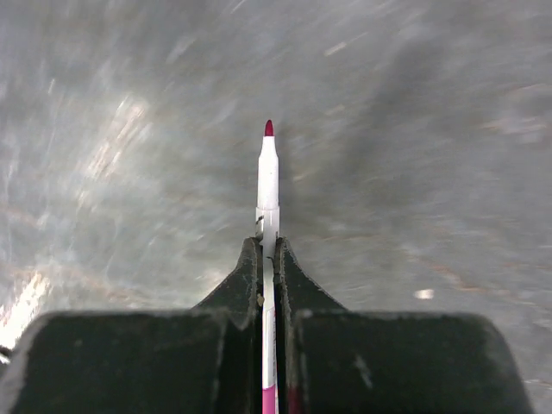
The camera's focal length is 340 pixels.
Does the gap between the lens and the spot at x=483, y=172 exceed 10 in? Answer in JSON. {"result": false}
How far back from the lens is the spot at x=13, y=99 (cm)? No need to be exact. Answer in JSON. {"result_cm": 14}
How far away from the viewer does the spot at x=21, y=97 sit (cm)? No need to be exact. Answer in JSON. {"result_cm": 14}
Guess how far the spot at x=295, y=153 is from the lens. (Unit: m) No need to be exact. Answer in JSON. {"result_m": 0.16}
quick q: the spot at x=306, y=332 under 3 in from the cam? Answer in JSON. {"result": true}
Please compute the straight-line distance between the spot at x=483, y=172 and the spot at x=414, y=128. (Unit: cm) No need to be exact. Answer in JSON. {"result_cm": 4}
